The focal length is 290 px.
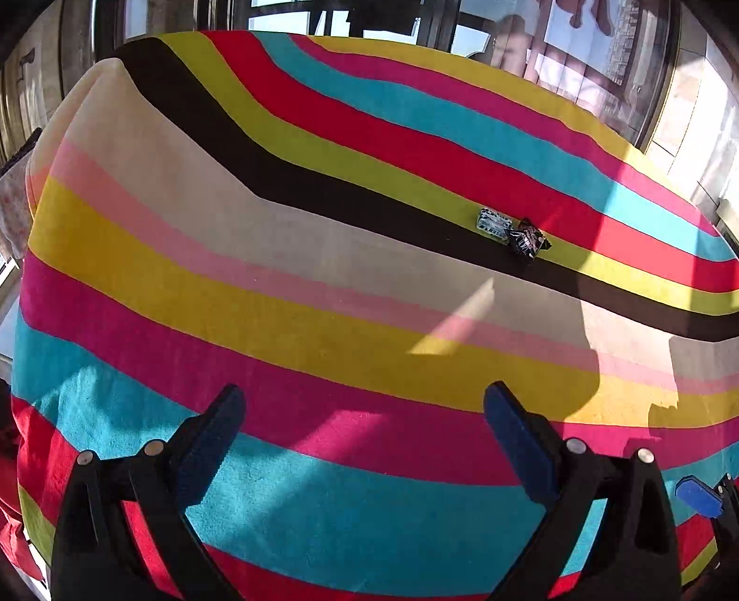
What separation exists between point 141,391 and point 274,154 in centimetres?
21.2

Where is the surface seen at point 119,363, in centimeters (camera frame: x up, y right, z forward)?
(-3.9, -15.9, 13.0)

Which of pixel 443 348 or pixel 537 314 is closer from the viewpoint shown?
pixel 443 348

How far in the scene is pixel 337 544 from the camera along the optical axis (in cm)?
9.7

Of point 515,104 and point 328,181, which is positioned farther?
point 515,104

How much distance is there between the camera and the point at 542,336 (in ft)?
0.631

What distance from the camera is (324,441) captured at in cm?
12.9

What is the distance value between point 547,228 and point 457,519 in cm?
30.2

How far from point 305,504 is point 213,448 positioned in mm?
60

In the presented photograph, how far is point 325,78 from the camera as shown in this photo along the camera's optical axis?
0.264 metres

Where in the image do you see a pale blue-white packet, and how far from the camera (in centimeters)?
[494,224], 25.3 centimeters

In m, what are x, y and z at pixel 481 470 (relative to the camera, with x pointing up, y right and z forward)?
(-0.090, 0.060, 0.127)

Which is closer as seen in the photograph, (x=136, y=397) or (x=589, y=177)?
(x=136, y=397)

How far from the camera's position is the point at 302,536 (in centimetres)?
9.7

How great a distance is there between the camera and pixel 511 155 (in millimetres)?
284

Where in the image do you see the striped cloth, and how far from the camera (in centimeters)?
[320, 334], 16.9 centimeters

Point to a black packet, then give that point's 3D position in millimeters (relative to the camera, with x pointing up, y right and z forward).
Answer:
(528, 240), at (57, 151, 242)

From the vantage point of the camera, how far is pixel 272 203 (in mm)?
219

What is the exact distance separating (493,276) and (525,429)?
170mm

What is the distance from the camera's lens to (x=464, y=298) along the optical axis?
0.673 feet
